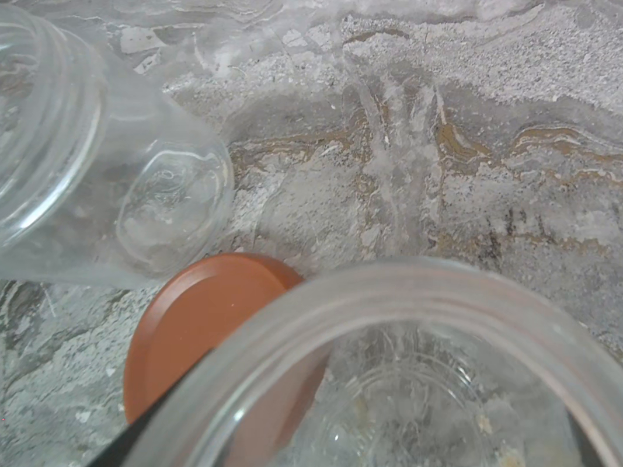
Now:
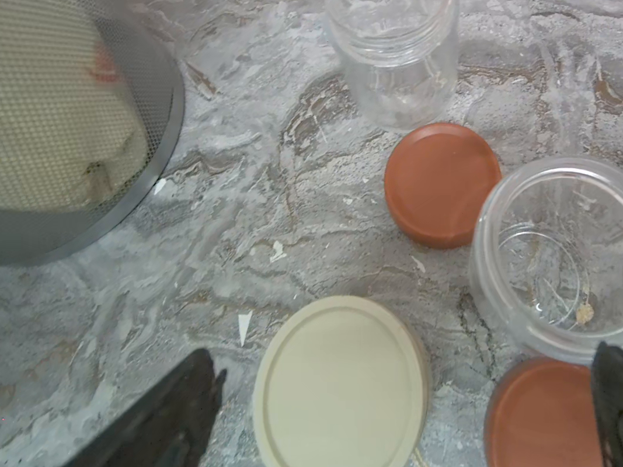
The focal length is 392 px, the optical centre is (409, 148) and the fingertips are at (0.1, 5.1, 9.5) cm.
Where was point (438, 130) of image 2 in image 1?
[204, 273]
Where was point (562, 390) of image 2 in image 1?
out of view
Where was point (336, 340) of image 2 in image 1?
out of view
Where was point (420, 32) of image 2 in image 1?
[12, 173]
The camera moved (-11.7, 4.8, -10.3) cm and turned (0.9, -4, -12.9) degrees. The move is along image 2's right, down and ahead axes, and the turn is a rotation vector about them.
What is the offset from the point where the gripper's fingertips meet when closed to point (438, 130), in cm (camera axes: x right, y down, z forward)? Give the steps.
Match in image 1: (204, 273)
Lens distortion: small
With the camera's turn undone = (204, 273) rotated by (-0.9, 4, 12.9) degrees = (214, 231)
Parallax in x = 214 - 438 = -224 px
Pixels from centre = 214 - 409 = -195 px
Depth = (focal length * move right - pixels from centre * move ahead) / parallax = (392 * (-11.7) - (-195) * (-10.3)) / (-224) = (-4586.4 - 2008.5) / (-224) = -6594.9 / (-224) = 29.4 cm
Right of the camera = (x - centre x) * depth / focal length = (438 - 409) * 29.4 / 392 = 2.2 cm
Down from the camera = (y - centre y) * depth / focal length = (130 - 148) * 29.4 / 392 = -1.3 cm
From the fingertips = (right, down, depth) - fingertips = (2.2, -1.3, 29.4) - (0.1, 5.1, 9.5) = (2.1, -6.4, 19.9) cm
Between the fingers? no
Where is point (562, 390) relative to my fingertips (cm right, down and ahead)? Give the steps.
Match in image 1: out of view, so can't triangulate
Depth by eye ≈ 21.7 cm
Right of the camera ≈ 8.5 cm
Down from the camera ≈ 12.5 cm
From the fingertips = (right, down, depth) - fingertips = (8.5, 12.5, 21.7) - (0.1, 5.1, 9.5) = (8.4, 7.4, 12.2) cm
Between the fingers? no
